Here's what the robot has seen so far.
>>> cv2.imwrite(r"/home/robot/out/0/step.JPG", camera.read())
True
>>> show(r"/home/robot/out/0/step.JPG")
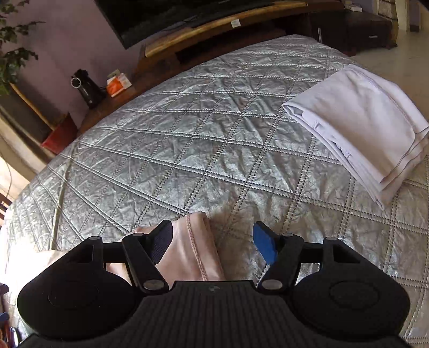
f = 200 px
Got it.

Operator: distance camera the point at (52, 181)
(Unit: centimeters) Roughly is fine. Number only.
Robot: 38
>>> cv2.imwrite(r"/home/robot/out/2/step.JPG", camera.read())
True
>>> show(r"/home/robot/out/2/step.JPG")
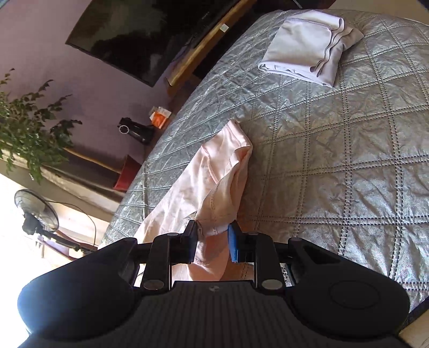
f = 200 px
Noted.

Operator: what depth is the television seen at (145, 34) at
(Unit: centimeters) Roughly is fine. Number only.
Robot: 83
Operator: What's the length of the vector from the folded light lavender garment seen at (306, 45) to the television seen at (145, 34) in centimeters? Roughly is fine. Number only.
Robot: 100
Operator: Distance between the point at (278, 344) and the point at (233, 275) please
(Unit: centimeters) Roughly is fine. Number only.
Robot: 17
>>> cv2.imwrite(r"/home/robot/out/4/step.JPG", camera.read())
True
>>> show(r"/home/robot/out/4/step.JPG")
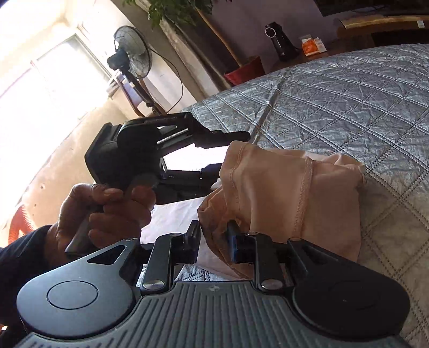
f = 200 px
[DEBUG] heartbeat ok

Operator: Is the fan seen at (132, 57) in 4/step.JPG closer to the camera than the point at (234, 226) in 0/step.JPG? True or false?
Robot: false
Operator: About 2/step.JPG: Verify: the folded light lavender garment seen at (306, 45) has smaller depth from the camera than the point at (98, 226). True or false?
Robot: true
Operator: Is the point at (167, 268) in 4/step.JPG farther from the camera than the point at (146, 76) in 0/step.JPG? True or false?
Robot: false
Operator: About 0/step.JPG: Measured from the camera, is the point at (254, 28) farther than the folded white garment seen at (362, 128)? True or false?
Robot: true
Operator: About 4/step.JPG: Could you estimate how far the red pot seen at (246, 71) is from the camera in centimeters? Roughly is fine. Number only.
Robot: 99
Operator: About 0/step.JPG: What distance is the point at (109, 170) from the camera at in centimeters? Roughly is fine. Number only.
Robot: 30
